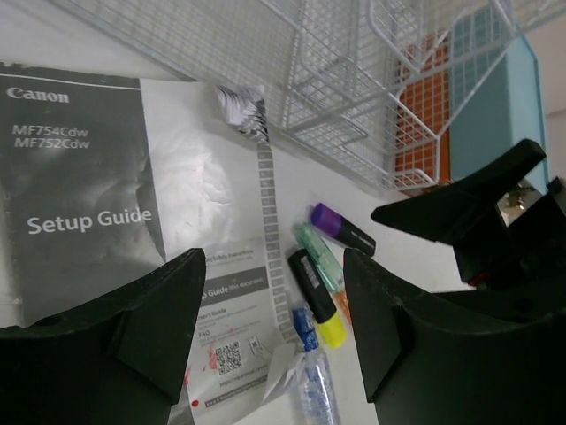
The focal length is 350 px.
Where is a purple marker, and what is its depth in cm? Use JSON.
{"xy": [327, 220], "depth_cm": 35.9}
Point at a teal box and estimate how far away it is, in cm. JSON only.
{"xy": [504, 112], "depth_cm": 39.4}
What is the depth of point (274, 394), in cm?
26.9
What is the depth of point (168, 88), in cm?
25.9
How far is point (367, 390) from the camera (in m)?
0.110
